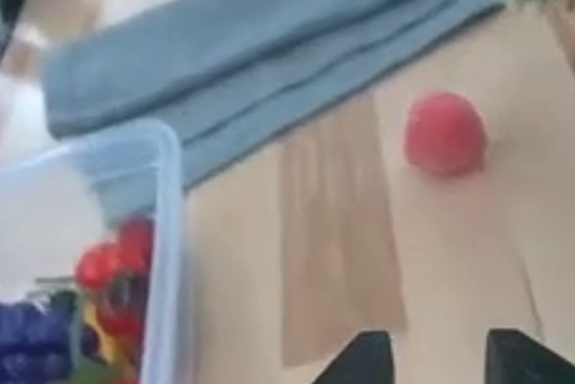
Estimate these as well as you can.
If the image is split into two equal columns numbered 0 and 1 from the right, which holds the lone berry, column 1 or column 0?
A. column 0
B. column 1
A. column 0
Rotate the picture 90 degrees anticlockwise: which edge, top or bottom, is the lone berry now closer to?
A. bottom
B. top
B. top
